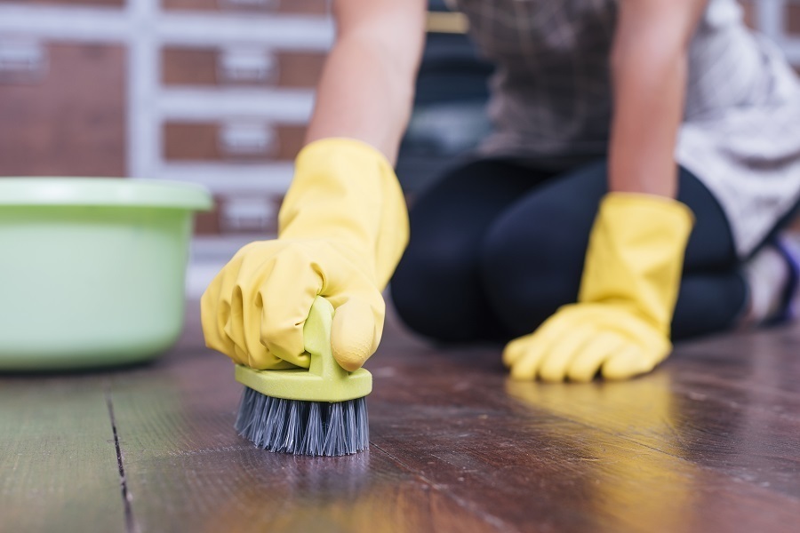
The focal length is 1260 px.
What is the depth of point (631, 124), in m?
1.116
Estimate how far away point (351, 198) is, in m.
0.914
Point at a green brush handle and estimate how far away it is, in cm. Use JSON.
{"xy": [317, 370], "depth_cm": 77.9}
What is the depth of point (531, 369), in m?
1.061
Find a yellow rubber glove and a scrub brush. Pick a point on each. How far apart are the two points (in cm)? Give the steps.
Yellow rubber glove: at (315, 263), depth ~ 80.2 cm
Scrub brush: at (307, 399), depth ~ 77.7 cm
Difference in the image plane ~ 8.4 cm
Depth difference = 80.2 - 77.7 = 2.5 cm
Total distance = sqrt(difference in the image plane**2 + depth difference**2) = sqrt(8.4**2 + 2.5**2) = 8.8 cm
